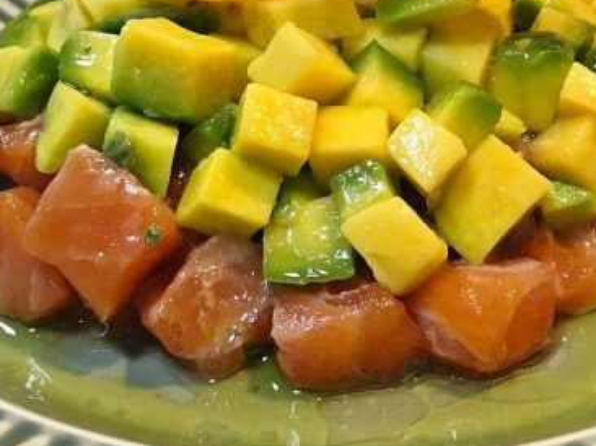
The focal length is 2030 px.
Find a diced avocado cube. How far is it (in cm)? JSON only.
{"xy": [171, 70], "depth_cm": 39.6}
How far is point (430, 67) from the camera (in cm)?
40.8
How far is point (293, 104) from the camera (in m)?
0.392
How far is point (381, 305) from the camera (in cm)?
38.2
